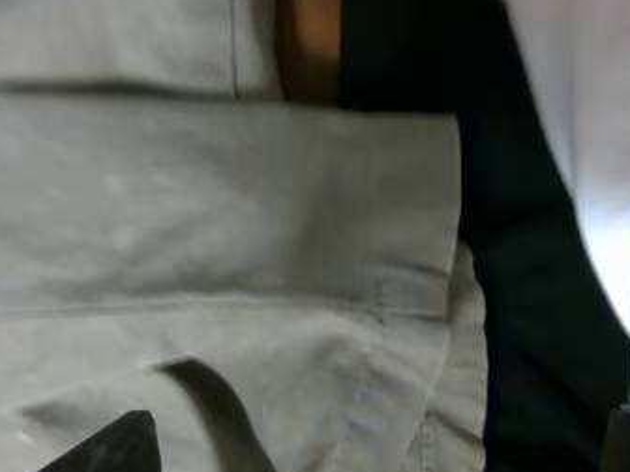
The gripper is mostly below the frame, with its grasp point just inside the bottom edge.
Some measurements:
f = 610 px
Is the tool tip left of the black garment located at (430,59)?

yes

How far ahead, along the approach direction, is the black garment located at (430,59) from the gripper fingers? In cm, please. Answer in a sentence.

Measured along the approach axis, the fingertips are short of the black garment located at (430,59) by 10.1 cm.

